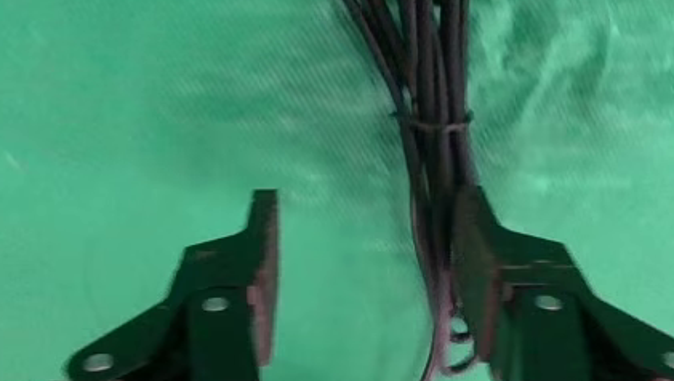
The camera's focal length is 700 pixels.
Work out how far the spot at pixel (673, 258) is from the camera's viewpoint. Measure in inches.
8.0 in
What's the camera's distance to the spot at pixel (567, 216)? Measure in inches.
7.6 in
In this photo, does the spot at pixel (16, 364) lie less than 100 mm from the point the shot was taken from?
No
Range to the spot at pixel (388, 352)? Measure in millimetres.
198 mm
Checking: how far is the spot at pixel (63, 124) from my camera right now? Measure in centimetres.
16.5 cm
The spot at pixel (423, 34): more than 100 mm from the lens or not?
Yes
